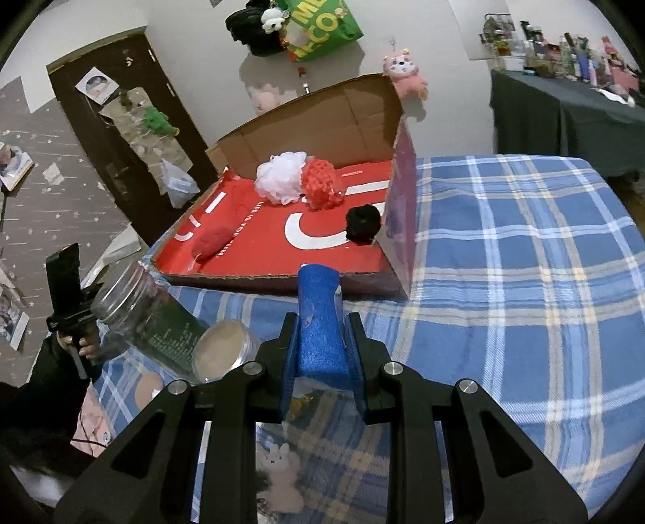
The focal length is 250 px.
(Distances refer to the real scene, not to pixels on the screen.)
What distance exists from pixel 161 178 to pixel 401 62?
1440 mm

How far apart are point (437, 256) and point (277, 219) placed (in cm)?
23.5

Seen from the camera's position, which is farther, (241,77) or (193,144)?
(193,144)

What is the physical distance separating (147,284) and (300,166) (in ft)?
0.90

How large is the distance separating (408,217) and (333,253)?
85mm

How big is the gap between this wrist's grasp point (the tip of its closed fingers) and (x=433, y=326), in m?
0.08

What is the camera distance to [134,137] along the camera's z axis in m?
1.05

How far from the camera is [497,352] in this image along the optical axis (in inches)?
4.72

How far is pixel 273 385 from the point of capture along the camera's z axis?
0.230ft

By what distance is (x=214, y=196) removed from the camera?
1.432 feet

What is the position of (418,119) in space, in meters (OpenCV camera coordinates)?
(0.485, -0.680, 1.030)

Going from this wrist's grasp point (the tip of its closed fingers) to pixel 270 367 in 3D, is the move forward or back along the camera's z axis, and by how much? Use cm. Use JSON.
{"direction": "back", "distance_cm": 5.2}

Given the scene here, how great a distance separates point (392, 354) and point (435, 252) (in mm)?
99

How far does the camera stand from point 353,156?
1.230 ft

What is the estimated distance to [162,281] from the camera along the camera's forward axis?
1.276 ft

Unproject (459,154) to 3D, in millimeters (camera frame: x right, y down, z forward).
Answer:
(725, -534, 1068)

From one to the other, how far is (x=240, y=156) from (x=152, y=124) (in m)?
1.26

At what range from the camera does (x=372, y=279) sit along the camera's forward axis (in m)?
0.17

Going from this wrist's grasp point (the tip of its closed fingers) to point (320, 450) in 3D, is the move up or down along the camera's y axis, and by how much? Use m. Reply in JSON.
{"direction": "down", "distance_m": 0.085}

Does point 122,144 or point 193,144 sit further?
point 193,144

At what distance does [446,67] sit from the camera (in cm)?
77.0

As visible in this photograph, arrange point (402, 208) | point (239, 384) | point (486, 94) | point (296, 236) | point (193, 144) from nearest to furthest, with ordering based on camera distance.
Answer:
1. point (239, 384)
2. point (402, 208)
3. point (296, 236)
4. point (486, 94)
5. point (193, 144)

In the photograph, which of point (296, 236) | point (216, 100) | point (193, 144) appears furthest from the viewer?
point (193, 144)

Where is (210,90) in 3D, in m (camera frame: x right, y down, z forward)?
(-0.710, -1.082, 1.229)

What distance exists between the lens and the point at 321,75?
1.01 meters

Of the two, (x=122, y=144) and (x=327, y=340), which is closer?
(x=327, y=340)

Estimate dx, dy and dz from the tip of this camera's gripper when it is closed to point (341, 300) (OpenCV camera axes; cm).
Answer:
(1.1, -1.3, 0.7)
